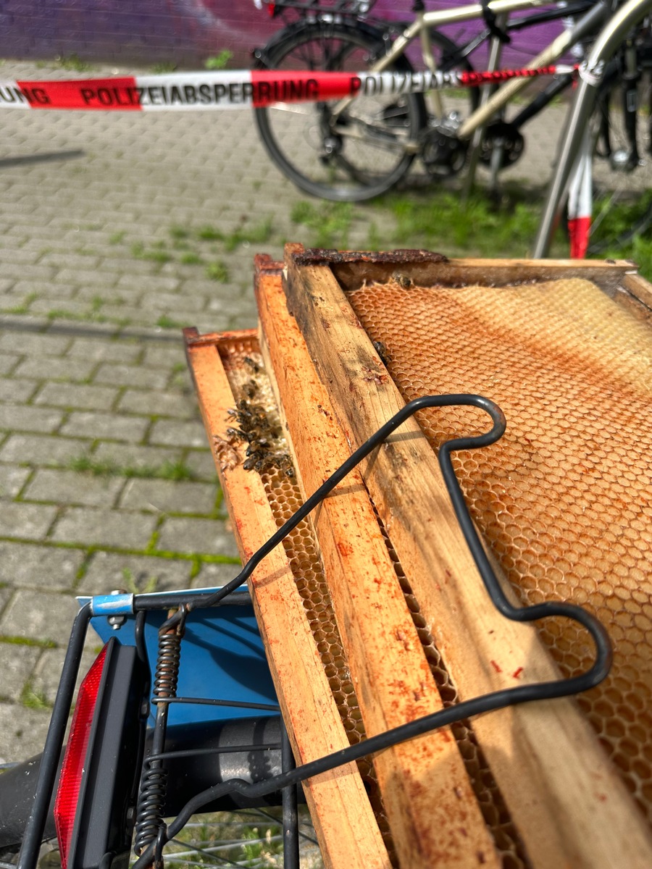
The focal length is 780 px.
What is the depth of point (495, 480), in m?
0.988
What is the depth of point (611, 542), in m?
0.945
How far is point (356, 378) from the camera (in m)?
1.054
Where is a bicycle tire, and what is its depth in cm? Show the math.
Position in the image: (364, 114)
Edges: (329, 22), (353, 200)
Span in pixels = √((353 - 329)² + (200 - 22)²) = 180 px
Real span ≈ 68.0 cm
Depth = focal length × real span / span in pixels = 780 × 68.0 / 180 = 294.7 cm
